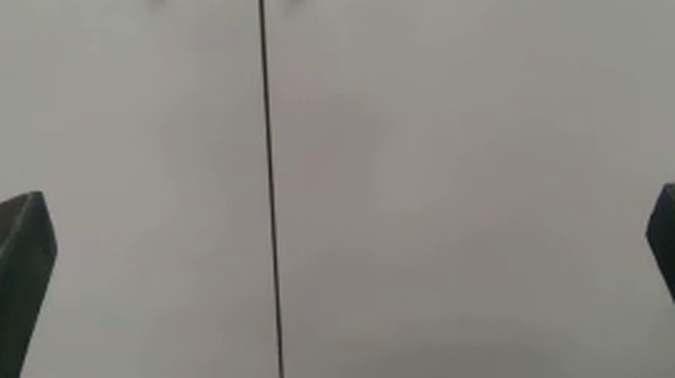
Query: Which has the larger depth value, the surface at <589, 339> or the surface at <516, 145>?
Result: the surface at <589, 339>
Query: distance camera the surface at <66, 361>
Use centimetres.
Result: 65.4 cm
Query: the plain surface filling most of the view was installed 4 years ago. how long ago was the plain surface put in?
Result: 4 years ago
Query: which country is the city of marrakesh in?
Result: marrakesh is in morocco.
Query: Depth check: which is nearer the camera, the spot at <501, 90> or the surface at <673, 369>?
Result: the spot at <501, 90>
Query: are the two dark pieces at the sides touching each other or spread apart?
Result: they're spread apart.
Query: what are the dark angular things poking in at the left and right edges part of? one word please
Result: gripper
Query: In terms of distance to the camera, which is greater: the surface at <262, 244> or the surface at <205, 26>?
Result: the surface at <262, 244>
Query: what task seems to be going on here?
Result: it's hard to tell, since the view is mostly just a plain surface.
